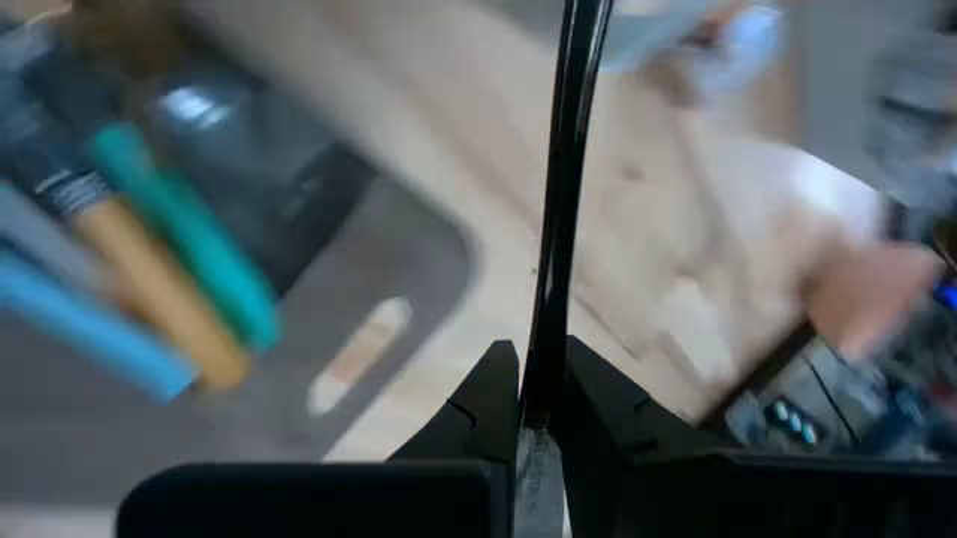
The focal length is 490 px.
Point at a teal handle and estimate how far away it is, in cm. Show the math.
Position in the image: (171, 208)
Edges: (104, 128), (277, 338)
Size in the image = sqrt((277 - 104)^2 + (338 - 128)^2) = 272 px
Physical size: about 9.9 cm
Depth = focal length * physical size / size in the image = 490 * 9.9 / 272 = 17.8 cm
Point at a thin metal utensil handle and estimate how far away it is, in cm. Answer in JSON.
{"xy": [559, 208], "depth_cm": 8.3}
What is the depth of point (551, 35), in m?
0.229
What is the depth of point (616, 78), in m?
0.263
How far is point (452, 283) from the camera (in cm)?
28.5
